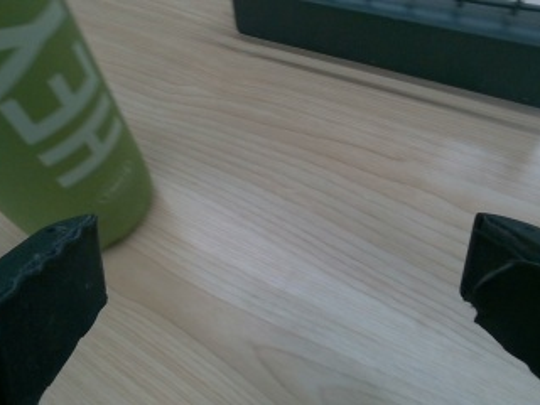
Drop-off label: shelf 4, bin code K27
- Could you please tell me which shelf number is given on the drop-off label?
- The drop-off label gives shelf 4.
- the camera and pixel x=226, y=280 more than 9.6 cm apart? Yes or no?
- yes
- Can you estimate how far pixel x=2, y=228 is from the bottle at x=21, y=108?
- 12.4 cm
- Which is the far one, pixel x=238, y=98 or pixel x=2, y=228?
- pixel x=238, y=98
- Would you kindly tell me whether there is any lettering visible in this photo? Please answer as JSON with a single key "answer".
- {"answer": "yes"}
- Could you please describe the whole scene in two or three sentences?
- A pale surface with a wood-grain pattern fills most of the view, with a green cylindrical container bearing white lettering at the upper left. Part of a dark object with a straight edge runs along the top right. Two dark gripper fingers reach in from the lower left and right edges.
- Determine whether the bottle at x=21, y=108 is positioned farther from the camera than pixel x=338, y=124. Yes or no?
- no
